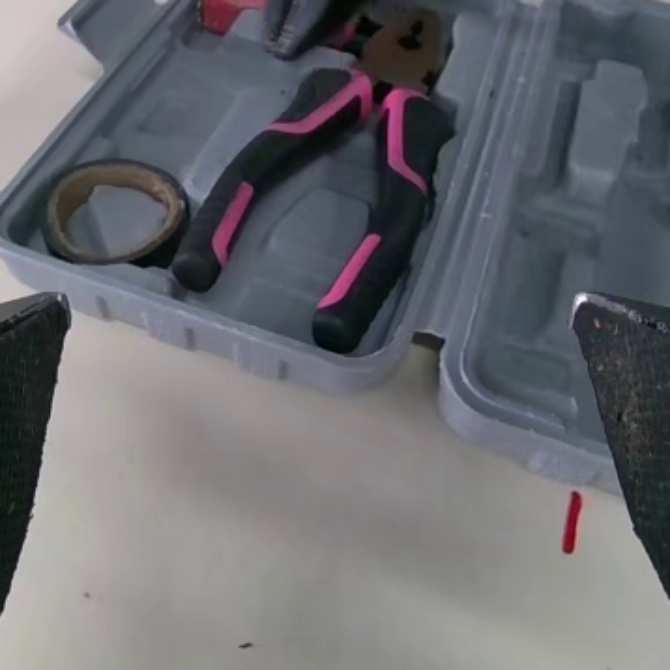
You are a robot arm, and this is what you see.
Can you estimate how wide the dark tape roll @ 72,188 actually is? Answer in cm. 4.2 cm.
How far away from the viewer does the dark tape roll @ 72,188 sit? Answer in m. 0.224 m.
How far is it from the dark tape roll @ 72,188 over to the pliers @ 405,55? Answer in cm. 12.7 cm.
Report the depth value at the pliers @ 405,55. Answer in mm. 263 mm.
